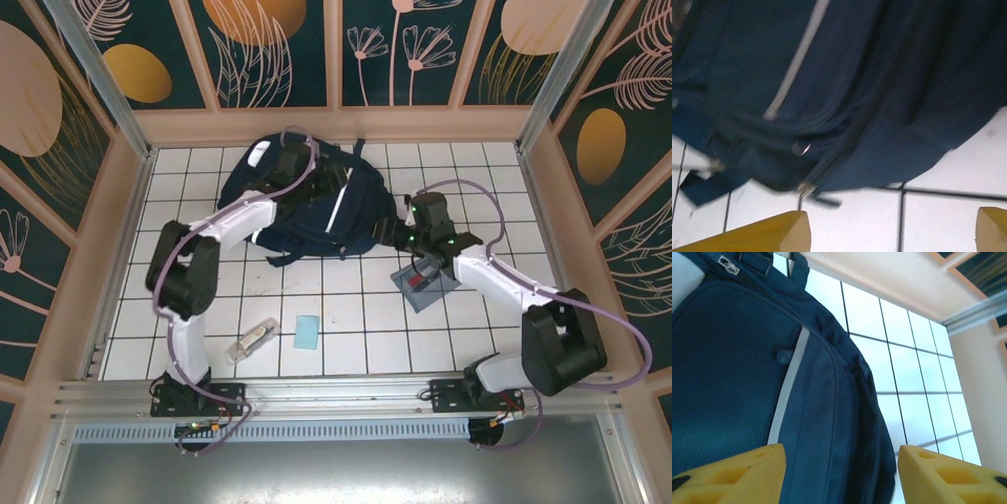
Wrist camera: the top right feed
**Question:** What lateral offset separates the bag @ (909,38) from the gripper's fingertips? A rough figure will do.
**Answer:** right by 1cm

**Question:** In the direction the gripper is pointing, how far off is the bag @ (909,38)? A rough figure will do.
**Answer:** approximately 11cm

